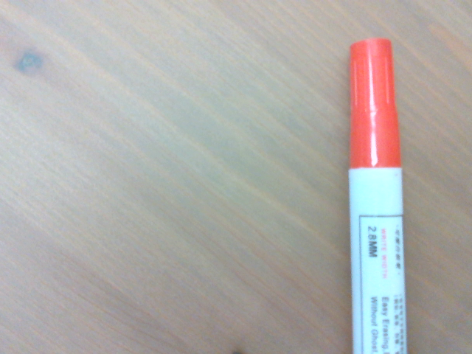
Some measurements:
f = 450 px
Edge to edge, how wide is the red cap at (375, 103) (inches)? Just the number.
0.5

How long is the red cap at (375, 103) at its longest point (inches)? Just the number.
1.6

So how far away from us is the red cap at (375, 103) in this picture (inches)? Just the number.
5.6

